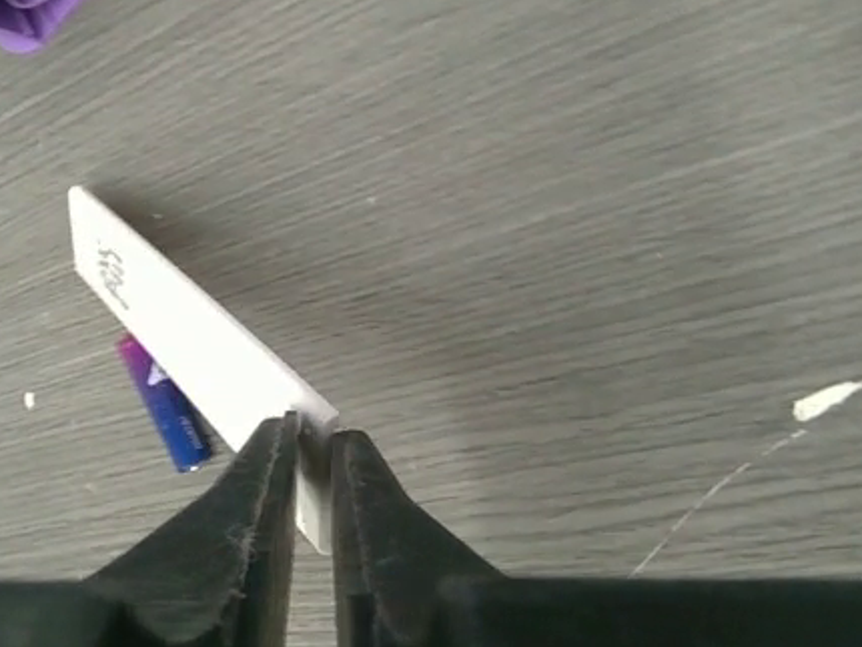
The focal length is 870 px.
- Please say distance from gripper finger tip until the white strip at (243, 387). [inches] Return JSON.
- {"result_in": 1.1}
